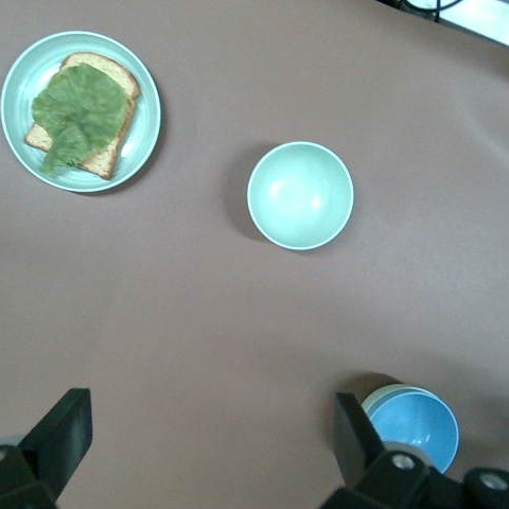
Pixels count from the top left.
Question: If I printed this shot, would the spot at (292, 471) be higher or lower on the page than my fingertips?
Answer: In the shot, the spot at (292, 471) appears lower than the fingertips.

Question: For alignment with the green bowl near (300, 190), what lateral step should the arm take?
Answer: Looks like 9.4 cm to the right.

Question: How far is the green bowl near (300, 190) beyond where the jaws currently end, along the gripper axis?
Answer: 41.3 cm ahead.

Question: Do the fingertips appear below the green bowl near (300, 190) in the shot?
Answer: Yes.

